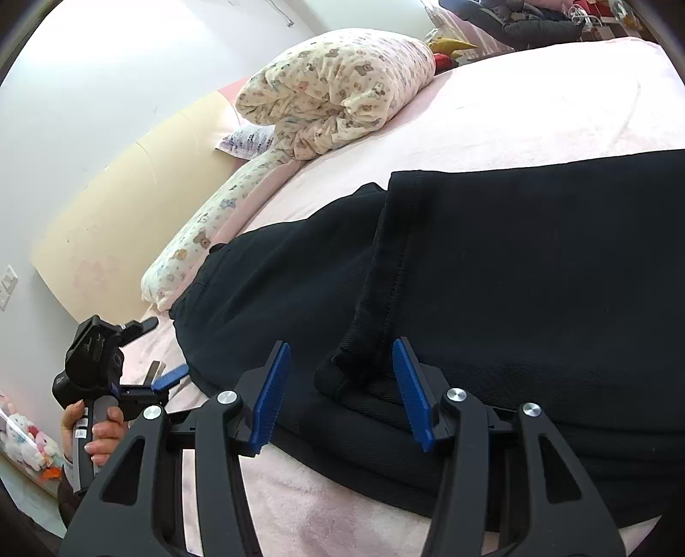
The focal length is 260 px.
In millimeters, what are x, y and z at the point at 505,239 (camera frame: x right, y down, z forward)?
(88, -21, 121)

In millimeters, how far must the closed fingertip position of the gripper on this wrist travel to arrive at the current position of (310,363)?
37

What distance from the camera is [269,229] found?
0.328m

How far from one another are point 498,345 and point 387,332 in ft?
0.187

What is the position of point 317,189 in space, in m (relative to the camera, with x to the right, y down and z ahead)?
(-0.048, -0.173, 0.489)

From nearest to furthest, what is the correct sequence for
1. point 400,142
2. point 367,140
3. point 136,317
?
point 400,142 < point 367,140 < point 136,317

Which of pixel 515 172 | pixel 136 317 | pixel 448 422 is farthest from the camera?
pixel 136 317

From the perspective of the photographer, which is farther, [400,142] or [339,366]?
[400,142]

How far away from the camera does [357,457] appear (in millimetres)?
94

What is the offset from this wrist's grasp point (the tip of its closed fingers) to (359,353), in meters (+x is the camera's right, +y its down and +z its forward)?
(0.008, 0.001, 0.000)

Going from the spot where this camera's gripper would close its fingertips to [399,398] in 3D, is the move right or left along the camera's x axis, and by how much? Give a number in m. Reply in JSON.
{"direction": "right", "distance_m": 0.025}

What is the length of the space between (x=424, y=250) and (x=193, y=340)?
0.275 m

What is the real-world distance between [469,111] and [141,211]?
3.446 ft

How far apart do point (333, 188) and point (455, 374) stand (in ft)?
1.260

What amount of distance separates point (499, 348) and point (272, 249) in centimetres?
24.4

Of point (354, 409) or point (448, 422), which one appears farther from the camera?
point (354, 409)

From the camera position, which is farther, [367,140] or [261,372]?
[367,140]

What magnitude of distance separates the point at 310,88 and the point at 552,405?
73.0 cm

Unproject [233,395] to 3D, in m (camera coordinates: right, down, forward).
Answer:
(-0.034, 0.036, 0.072)

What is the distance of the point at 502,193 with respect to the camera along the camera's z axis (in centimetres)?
13.2

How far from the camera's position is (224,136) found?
98.8 centimetres

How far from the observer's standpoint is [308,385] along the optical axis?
0.143 metres

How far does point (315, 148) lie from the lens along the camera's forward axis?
692 mm

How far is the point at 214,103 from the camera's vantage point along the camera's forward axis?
982 millimetres

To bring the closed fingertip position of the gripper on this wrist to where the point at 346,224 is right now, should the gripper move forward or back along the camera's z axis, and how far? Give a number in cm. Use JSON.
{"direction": "forward", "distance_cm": 8.9}

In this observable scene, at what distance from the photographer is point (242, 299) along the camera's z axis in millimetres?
256

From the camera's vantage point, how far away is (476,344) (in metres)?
0.105
